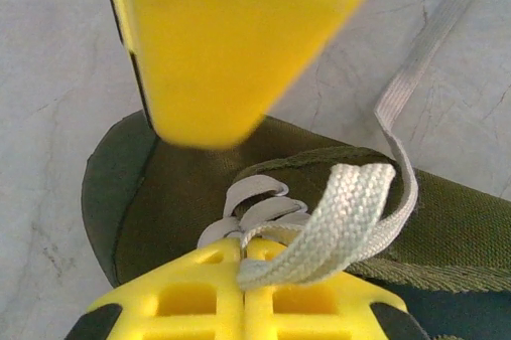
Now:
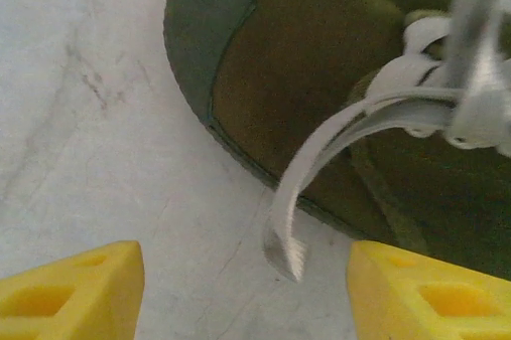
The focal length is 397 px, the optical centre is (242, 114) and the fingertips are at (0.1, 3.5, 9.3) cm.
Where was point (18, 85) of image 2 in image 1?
out of view
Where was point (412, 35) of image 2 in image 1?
[229, 197]
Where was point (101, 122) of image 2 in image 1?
[57, 289]
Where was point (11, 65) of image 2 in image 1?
out of view
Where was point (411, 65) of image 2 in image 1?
[220, 229]
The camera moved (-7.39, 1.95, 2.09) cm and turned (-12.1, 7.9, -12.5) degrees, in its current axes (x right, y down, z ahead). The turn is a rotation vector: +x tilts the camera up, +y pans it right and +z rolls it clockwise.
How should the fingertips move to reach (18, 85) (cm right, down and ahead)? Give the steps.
In image 1: out of view, so can't triangulate
Depth ≈ 19.3 cm
Right of the camera = (x - centre x) × depth / focal length = (18 - 242) × 19.3 / 397 = -10.9 cm
Down from the camera = (y - centre y) × depth / focal length = (85 - 114) × 19.3 / 397 = -1.4 cm
From the fingertips = (right, down, depth) - fingertips = (-10.9, -1.4, 19.3) - (0.1, 3.5, 9.3) = (-11.0, -4.9, 10.0) cm
Between the fingers? no
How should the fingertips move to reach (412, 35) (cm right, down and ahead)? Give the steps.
In image 1: (229, 197)
Lens distortion: small
Without the rotation = (229, 197) rotated by (12.1, -7.9, 12.5) degrees = (166, 102)
Shift in x = 166 - 412 = -246 px
Pixels from centre = 166 - 242 = -76 px
Depth = (focal length × move right - pixels from centre × move ahead) / shift = (397 × (-7.39) - (-76) × 2.09) / (-246) = (-2933.83 - (-158.84)) / (-246) = -2774.99 / (-246) = 11.3 cm
Right of the camera = (x - centre x) × depth / focal length = (412 - 242) × 11.3 / 397 = 4.8 cm
Down from the camera = (y - centre y) × depth / focal length = (35 - 114) × 11.3 / 397 = -2.2 cm
From the fingertips = (right, down, depth) - fingertips = (4.8, -2.2, 11.3) - (0.1, 3.5, 9.3) = (4.7, -5.7, 2.0) cm
Between the fingers? no
